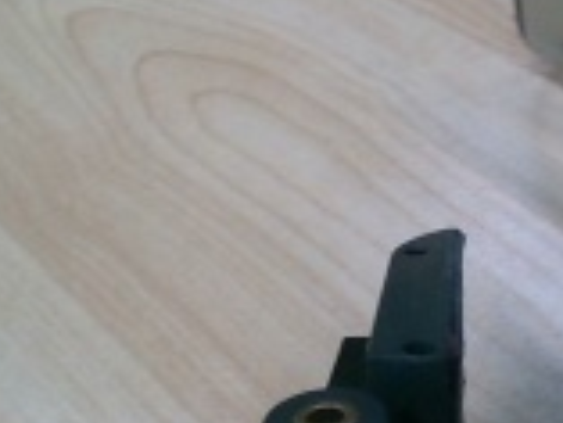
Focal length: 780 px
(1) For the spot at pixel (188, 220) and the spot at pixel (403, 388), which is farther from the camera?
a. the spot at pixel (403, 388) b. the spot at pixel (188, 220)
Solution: b
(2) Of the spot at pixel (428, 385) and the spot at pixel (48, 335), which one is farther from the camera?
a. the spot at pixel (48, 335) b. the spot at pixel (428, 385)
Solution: a
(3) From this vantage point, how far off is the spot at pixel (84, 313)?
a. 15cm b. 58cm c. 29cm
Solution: a
